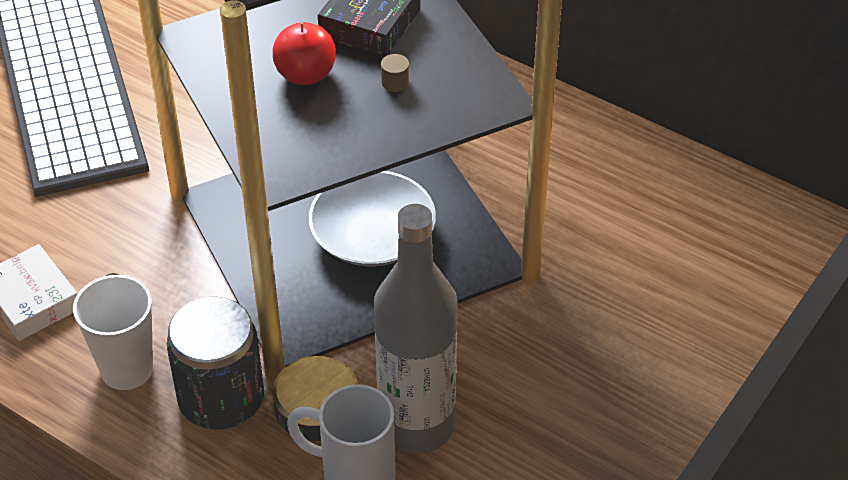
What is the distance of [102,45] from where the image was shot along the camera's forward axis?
6.432 feet

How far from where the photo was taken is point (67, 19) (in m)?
2.00

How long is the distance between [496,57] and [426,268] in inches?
11.31

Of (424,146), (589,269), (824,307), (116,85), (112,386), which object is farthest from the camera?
(116,85)

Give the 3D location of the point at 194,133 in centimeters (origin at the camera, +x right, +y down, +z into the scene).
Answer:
(-26.6, -12.3, 188.4)

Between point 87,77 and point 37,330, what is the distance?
1.219ft

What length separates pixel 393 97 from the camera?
1.57m

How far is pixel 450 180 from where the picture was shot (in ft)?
5.98

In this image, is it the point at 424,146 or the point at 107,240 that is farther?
the point at 107,240

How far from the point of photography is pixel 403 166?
1839 millimetres

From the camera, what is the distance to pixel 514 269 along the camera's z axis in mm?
1736

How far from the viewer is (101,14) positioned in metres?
2.00

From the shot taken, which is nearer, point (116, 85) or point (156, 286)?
point (156, 286)

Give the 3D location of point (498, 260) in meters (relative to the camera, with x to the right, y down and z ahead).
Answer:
(0.080, 0.022, 1.745)

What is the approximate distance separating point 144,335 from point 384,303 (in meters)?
0.28

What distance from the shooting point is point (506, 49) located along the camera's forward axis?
1.96 metres

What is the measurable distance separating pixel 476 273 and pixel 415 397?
25.0 cm

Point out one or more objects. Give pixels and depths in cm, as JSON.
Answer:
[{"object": "cylinder", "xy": [395, 72], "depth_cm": 155.7}, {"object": "jar", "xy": [215, 363], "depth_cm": 152.7}]
